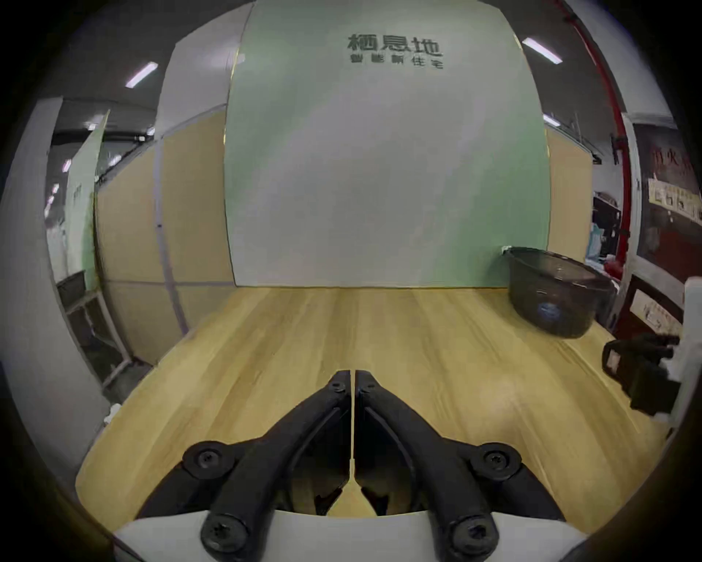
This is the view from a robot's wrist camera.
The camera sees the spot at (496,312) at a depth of 48 cm.
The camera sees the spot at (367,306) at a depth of 54 cm.
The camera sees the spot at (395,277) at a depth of 63 cm.
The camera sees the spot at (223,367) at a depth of 32 cm.
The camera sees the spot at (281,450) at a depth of 5 cm.
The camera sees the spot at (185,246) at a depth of 64 cm.
